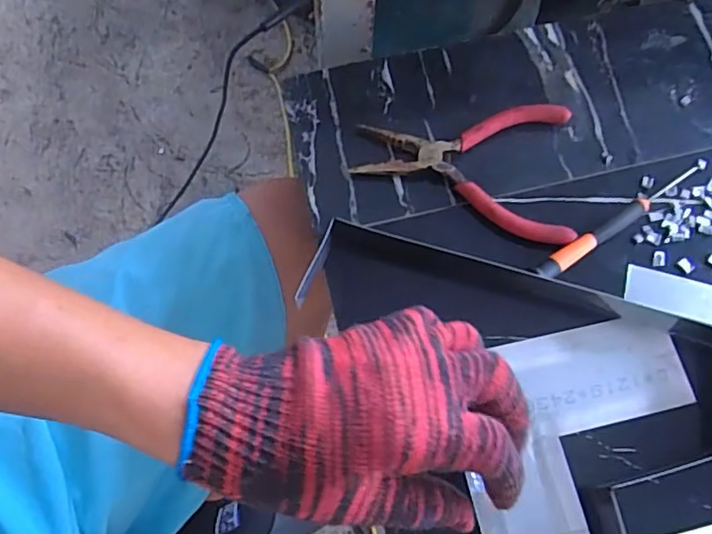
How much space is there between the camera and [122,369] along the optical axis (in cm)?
26.5

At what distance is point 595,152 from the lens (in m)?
0.41

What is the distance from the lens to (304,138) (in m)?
0.41

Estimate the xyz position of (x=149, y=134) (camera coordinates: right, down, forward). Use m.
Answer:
(-0.372, -0.239, 1.077)

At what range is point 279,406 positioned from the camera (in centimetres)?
26.3

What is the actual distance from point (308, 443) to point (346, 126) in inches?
9.21

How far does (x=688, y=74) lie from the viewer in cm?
43.3

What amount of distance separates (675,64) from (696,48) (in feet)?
0.08

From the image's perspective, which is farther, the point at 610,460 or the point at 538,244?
the point at 538,244

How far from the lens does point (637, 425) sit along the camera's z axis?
346mm

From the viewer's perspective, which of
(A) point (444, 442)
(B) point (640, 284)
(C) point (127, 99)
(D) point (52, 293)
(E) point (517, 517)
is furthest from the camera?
(C) point (127, 99)

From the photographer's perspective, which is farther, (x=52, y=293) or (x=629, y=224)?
(x=629, y=224)

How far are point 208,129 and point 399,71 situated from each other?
0.73m

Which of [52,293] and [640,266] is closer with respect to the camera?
[52,293]

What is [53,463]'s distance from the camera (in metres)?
0.39

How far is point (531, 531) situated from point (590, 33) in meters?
0.34

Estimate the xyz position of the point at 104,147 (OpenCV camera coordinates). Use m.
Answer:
(-0.450, -0.214, 1.066)

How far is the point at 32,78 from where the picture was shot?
1100 millimetres

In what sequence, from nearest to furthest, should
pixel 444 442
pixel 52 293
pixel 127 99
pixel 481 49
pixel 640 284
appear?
pixel 444 442 < pixel 52 293 < pixel 640 284 < pixel 481 49 < pixel 127 99

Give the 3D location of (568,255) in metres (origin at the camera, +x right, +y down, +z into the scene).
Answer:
(0.133, -0.007, 0.371)

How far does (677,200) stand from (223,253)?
319mm

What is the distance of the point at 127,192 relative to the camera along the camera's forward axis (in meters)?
1.05

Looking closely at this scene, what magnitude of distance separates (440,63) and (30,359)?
323mm
